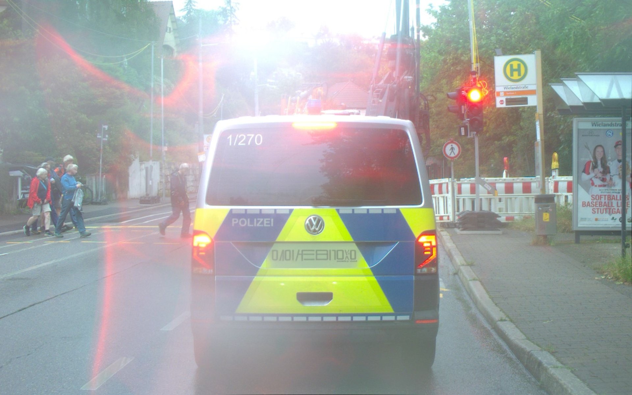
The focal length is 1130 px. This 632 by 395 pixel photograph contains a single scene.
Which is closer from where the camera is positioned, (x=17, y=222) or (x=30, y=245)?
(x=30, y=245)

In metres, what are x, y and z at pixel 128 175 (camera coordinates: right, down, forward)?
(-7.49, -0.71, 45.68)

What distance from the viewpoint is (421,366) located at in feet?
25.9

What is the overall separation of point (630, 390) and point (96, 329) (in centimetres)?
553

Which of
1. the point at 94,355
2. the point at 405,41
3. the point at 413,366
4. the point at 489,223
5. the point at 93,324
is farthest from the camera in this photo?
the point at 405,41

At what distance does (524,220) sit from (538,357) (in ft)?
53.4

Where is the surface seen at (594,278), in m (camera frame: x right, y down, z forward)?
(3.61, 1.09, 14.49)

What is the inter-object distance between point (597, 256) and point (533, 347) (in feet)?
27.7

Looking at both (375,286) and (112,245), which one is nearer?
(375,286)

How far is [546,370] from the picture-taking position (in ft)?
27.1

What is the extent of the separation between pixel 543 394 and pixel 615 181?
491 inches

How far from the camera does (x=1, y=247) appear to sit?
21006 millimetres

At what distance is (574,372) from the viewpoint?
26.0ft

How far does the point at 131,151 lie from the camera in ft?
149

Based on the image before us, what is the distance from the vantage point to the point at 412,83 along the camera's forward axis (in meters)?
57.6

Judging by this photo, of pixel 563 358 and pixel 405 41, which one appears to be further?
pixel 405 41

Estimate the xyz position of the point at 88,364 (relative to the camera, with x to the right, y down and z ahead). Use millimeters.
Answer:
(-1797, 1355, 8971)

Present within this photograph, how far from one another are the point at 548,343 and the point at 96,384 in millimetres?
3863

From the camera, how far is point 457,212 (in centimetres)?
2745

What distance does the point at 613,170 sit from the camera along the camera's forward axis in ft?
65.1

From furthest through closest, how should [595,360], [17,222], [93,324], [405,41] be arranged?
1. [405,41]
2. [17,222]
3. [93,324]
4. [595,360]

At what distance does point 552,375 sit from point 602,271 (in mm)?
7464

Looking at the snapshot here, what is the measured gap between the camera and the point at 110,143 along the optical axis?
43.8 metres
